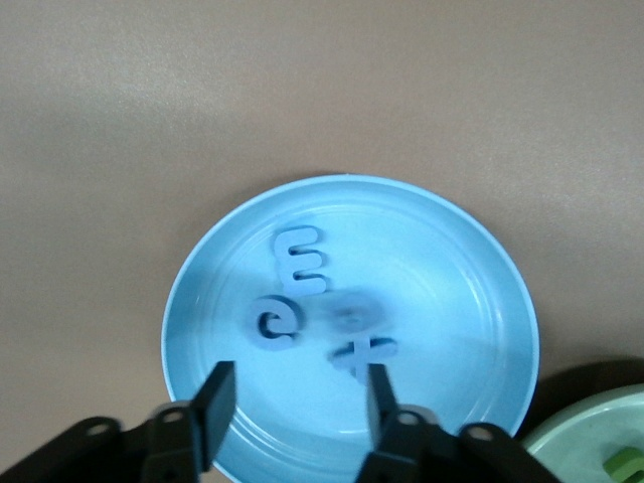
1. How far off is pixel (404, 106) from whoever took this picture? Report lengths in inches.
7.9 inches
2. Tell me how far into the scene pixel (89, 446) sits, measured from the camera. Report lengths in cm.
9.9 centimeters
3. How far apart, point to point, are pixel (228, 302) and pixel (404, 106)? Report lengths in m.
0.142 meters
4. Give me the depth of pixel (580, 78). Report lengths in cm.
19.3 centimeters
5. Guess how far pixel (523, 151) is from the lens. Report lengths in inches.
7.9 inches
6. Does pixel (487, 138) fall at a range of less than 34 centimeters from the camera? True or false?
true
